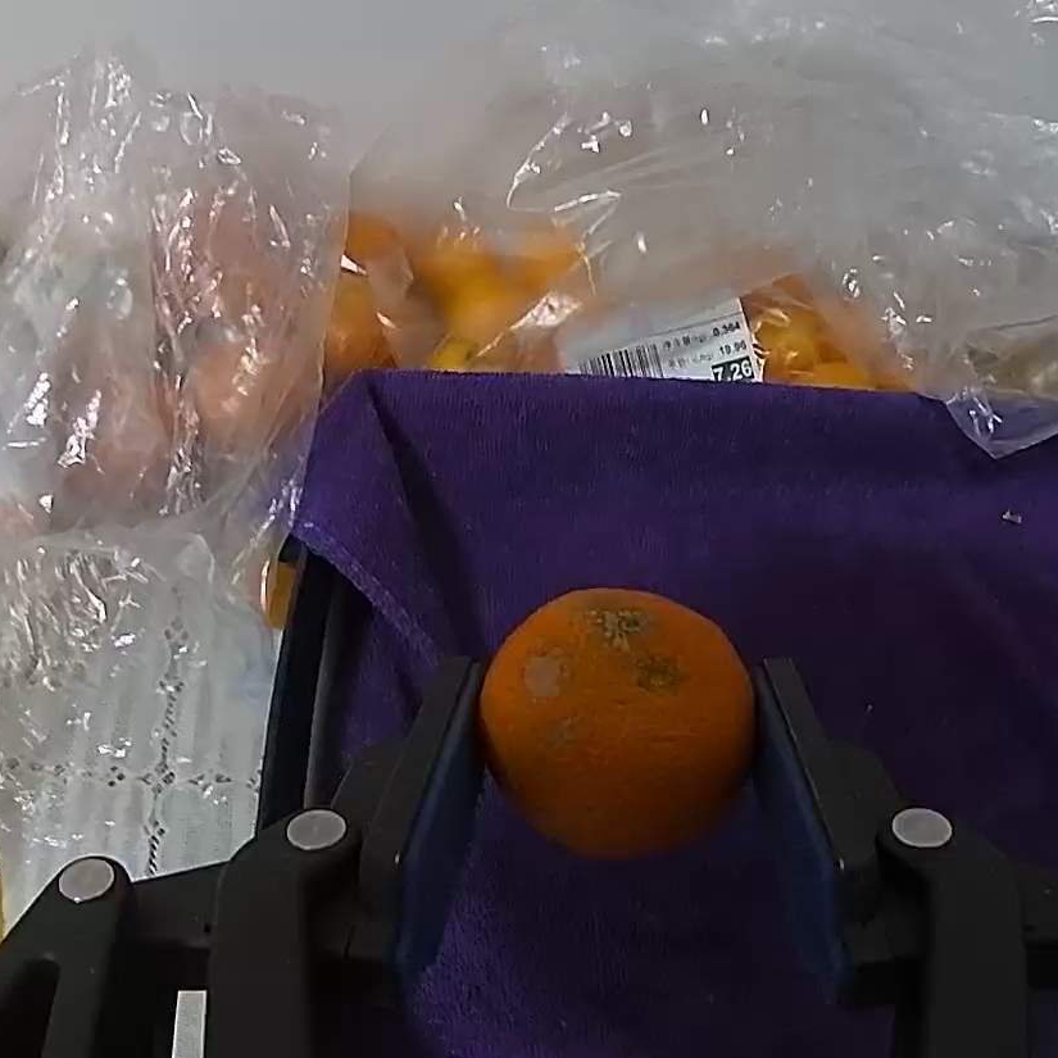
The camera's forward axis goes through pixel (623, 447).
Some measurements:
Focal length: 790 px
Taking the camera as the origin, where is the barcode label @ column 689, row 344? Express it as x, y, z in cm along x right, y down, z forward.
(2.1, -3.9, 22.5)

